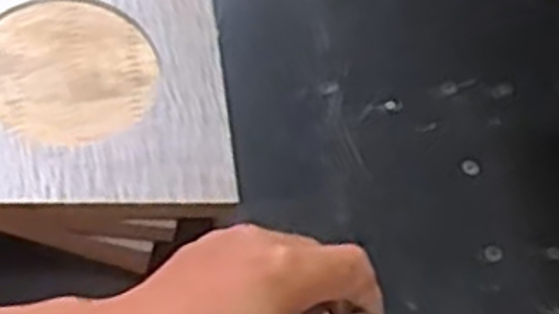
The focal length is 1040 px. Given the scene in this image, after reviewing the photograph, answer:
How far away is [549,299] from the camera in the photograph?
732mm

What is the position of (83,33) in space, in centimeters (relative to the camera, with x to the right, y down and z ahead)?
(-12.9, -8.1, 68.1)

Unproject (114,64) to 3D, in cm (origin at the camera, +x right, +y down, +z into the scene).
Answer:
(-10.7, -6.0, 67.3)

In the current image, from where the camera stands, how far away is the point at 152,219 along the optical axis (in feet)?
2.075

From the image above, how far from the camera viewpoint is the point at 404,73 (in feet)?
2.664

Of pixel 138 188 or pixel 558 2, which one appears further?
pixel 558 2

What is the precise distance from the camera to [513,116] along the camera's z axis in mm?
818

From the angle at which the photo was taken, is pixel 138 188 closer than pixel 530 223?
Yes

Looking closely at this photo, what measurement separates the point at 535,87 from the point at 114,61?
0.346 metres

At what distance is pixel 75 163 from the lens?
624 mm

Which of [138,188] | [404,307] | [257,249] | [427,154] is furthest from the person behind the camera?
[427,154]

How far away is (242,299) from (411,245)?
0.301 m

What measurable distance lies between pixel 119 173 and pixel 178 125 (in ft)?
0.177

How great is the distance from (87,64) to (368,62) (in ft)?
0.788

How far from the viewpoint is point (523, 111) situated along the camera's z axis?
32.44 inches

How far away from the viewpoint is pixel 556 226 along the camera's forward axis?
77.0cm

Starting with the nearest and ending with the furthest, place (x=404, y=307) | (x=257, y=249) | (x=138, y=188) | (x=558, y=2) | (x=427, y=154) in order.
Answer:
(x=257, y=249), (x=138, y=188), (x=404, y=307), (x=427, y=154), (x=558, y=2)

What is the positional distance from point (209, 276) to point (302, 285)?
4.1 centimetres

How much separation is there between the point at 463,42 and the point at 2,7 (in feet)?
1.193

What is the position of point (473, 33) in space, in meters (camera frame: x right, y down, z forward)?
(0.152, -0.097, 0.850)

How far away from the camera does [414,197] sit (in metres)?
0.753

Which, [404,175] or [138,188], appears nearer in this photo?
[138,188]

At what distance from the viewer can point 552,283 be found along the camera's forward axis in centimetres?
74.0
